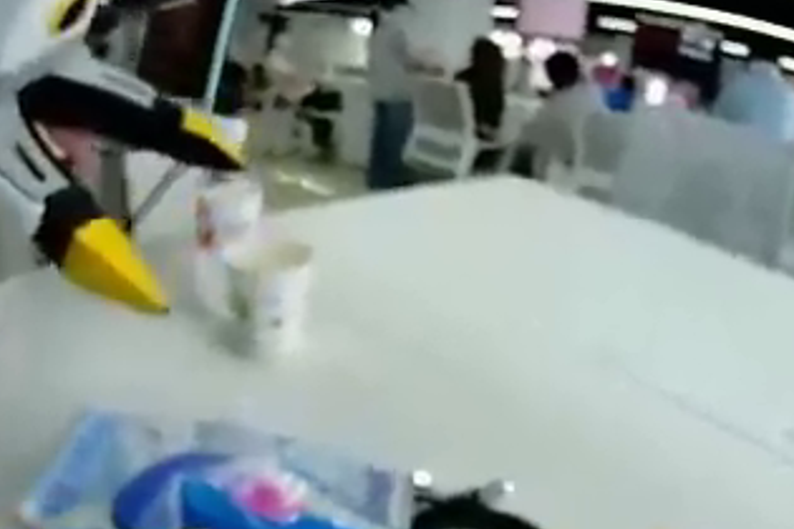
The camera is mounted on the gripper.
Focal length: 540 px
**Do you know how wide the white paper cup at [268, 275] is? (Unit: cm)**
6.1 centimeters.

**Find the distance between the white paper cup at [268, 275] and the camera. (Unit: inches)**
15.4 inches.

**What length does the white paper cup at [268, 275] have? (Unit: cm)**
9.6 centimeters.

